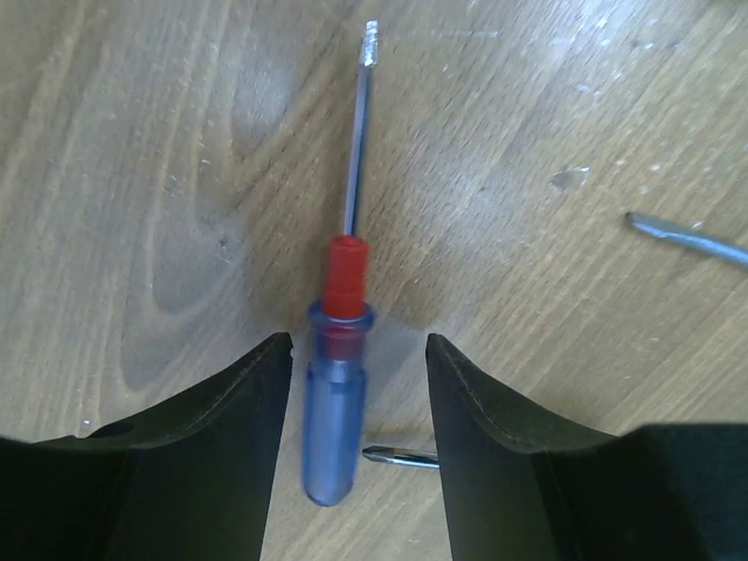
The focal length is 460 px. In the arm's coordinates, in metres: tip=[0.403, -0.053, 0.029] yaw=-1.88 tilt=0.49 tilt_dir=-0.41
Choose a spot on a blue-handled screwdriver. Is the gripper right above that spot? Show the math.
Blue-handled screwdriver: pixel (341, 316)
Spot straight below the gripper: (357, 343)
Gap right in the picture ≈ -0.004 m
Gap up in the picture ≈ 0.010 m
Picture right, in the arm's axes = (cos(yaw), sin(yaw)) = (cos(-1.88), sin(-1.88)) = (-0.304, -0.953)
Picture up, in the arm's axes = (-sin(yaw), cos(yaw)) = (0.953, -0.304)
Move = gap right · picture right + gap up · picture up = -0.004 · (-0.304, -0.953) + 0.010 · (0.953, -0.304) = (0.011, 0.001) m
Target = tip + move = (0.403, -0.053) + (0.011, 0.001) = (0.414, -0.052) m
Length of the move = √(0.011² + 0.001²) = 0.011 m
Lined up (within 0.02 m)? 0.011 < 0.02, so yes
